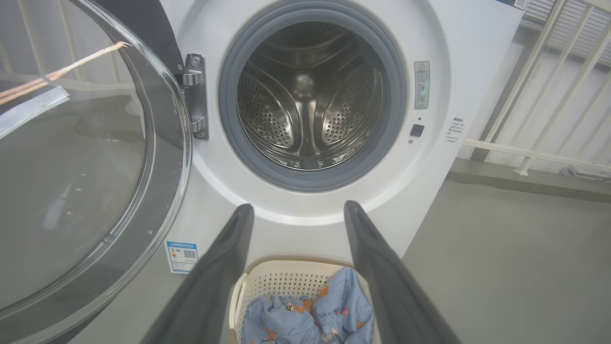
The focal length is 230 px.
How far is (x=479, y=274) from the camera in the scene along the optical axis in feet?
2.61

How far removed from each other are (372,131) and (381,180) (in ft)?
0.36

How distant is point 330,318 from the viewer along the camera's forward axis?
476 mm

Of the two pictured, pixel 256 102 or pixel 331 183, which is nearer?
pixel 256 102

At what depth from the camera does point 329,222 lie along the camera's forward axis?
0.54 meters

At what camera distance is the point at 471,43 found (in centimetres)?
36.3

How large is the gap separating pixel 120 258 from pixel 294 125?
1.105 feet

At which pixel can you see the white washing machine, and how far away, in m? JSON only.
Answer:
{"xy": [449, 86], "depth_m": 0.398}

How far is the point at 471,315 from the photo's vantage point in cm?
65.6

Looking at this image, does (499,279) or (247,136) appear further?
(499,279)

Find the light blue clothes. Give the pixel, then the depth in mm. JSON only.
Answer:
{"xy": [310, 319], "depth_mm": 474}

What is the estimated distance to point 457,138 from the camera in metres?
0.45

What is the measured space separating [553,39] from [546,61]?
0.11 m

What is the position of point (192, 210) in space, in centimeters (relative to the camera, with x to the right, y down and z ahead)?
(-23.8, 5.2, 49.2)

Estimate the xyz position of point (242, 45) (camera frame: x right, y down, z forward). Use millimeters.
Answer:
(-99, -220, 362)

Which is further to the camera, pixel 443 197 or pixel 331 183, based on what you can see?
pixel 443 197

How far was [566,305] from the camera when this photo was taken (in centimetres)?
72.5

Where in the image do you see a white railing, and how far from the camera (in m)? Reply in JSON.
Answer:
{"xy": [549, 143], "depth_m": 1.409}

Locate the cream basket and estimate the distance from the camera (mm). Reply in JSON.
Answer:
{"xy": [286, 276], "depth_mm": 574}

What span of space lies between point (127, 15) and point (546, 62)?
187.3 cm

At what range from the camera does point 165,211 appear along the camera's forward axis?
10.87 inches
